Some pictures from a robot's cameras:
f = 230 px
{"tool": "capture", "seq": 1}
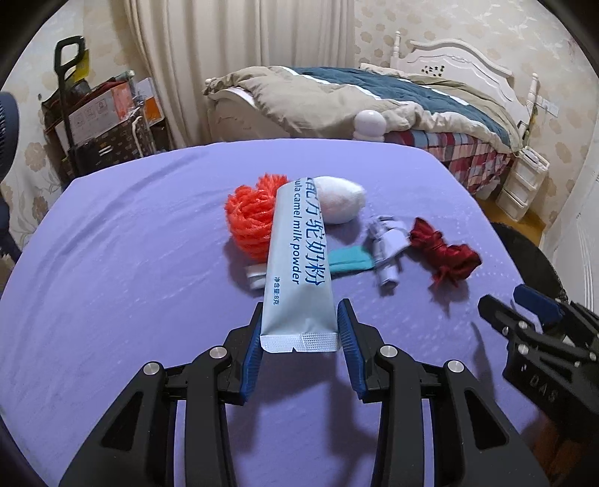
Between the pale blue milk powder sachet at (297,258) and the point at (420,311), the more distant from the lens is the point at (420,311).
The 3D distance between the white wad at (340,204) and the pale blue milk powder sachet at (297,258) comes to 9cm.
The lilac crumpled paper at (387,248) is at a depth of 16cm.
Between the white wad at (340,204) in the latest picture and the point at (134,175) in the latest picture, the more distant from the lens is the point at (134,175) in the latest picture.
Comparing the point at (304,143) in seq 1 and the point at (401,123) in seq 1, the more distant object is the point at (401,123) in seq 1.
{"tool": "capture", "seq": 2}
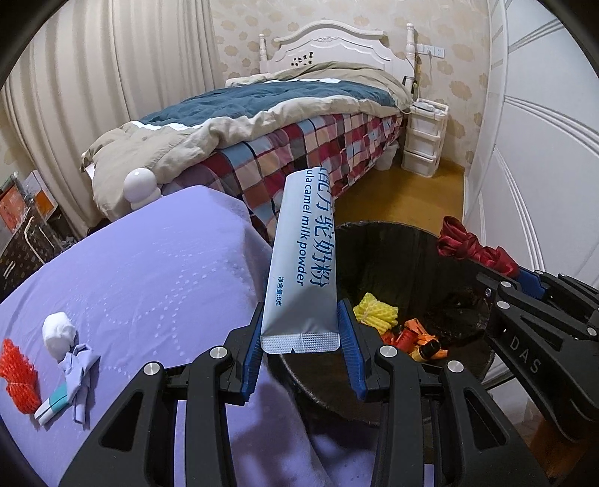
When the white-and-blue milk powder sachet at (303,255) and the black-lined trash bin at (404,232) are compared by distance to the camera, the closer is the white-and-blue milk powder sachet.
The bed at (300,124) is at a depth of 59cm.
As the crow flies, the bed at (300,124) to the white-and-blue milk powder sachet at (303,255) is 61cm.
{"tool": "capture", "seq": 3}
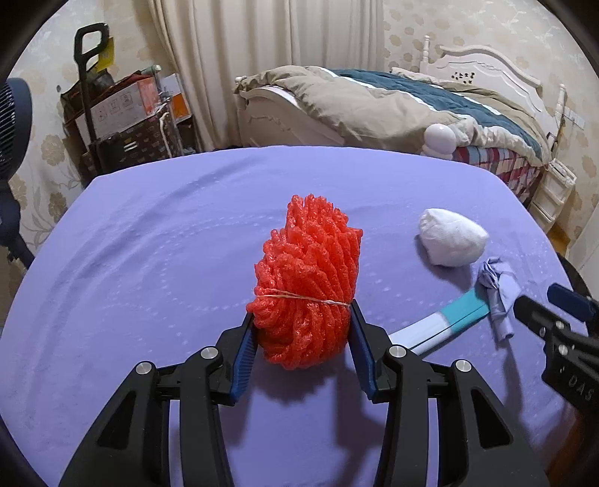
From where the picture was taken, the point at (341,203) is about 21cm away.
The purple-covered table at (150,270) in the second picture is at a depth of 18cm.
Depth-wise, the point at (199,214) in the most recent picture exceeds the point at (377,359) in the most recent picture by 14cm.
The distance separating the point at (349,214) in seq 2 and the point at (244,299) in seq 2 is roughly 113cm.
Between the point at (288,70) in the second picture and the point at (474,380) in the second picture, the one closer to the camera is the point at (474,380) in the second picture.
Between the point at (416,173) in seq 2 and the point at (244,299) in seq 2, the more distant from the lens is the point at (416,173) in seq 2.
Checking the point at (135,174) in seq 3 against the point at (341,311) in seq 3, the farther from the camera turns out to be the point at (135,174) in seq 3.
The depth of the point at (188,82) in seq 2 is 151cm.
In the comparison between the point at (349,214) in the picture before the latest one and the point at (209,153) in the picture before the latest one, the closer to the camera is the point at (209,153) in the picture before the latest one.
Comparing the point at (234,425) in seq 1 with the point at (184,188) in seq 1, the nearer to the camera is the point at (234,425) in seq 1.
